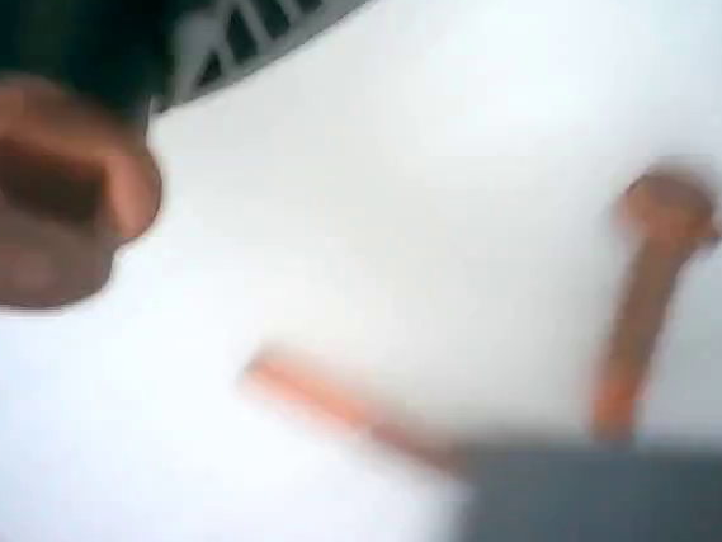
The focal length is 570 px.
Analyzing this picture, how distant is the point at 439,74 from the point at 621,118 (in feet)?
0.151

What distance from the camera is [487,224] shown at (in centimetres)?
16.5

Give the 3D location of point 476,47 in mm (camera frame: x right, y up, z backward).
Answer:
(27, 52, -135)

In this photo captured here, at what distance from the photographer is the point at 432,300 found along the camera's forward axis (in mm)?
172

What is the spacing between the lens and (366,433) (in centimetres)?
18.9

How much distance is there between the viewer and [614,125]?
14.6cm

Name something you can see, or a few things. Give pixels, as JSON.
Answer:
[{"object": "loose bolt", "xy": [643, 304]}]

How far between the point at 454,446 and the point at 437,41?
0.128 meters

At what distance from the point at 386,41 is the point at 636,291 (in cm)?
9.5

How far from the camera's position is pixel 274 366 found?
0.181 m

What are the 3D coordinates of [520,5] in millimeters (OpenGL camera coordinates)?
(35, 58, -128)

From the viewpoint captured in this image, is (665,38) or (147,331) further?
(147,331)

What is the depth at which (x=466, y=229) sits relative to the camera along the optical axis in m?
0.165

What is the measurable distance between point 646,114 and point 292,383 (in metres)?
0.124

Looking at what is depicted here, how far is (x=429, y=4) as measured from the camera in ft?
0.424

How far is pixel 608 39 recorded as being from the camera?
0.132 meters

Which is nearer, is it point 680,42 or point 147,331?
point 680,42
